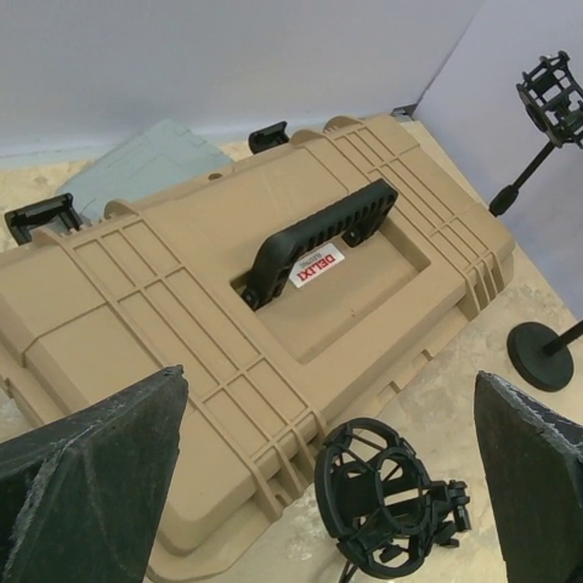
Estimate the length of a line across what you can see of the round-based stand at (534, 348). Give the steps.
Real size ≈ 10.7 cm
Edge pixels: (518, 326), (563, 388)
Size in pixels = √((563 − 518)² + (388 − 326)²) = 77 px
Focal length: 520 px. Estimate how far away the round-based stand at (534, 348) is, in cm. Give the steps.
Depth = focal length × real size ÷ size in pixels = 520 × 10.7 ÷ 77 = 72.3 cm
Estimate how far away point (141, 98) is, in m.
0.651
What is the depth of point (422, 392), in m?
0.655
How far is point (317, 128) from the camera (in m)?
0.868
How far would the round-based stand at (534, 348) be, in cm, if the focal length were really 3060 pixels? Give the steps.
Depth = focal length × real size ÷ size in pixels = 3060 × 10.7 ÷ 77 = 425.2 cm
